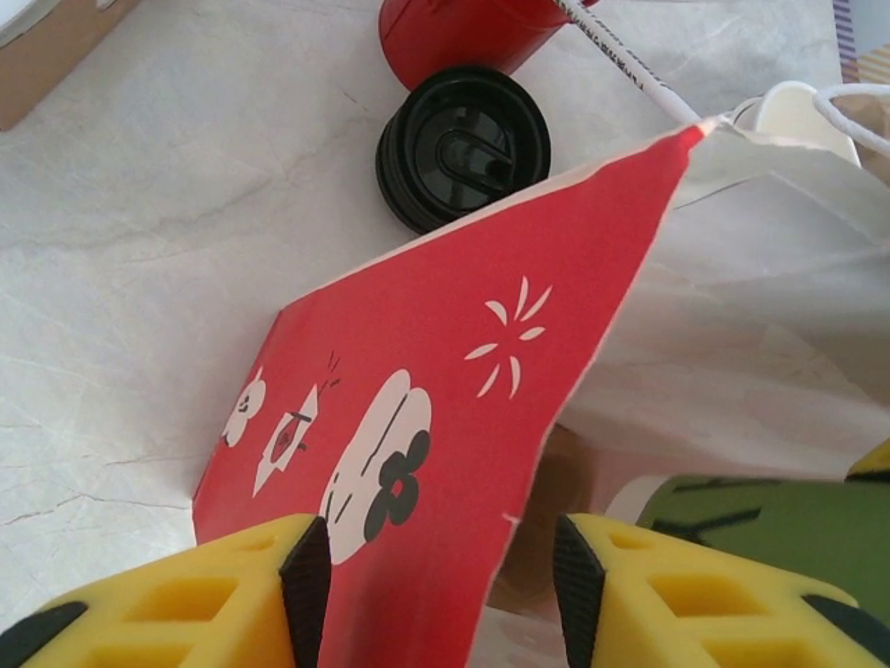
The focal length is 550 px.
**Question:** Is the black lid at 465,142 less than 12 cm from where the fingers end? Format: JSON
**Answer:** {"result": false}

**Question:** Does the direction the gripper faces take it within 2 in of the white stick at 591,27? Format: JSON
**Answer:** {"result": false}

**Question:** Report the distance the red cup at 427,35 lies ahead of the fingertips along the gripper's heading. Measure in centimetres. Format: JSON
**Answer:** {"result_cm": 28.1}

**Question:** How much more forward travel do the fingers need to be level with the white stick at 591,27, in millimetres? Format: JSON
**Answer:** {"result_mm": 192}

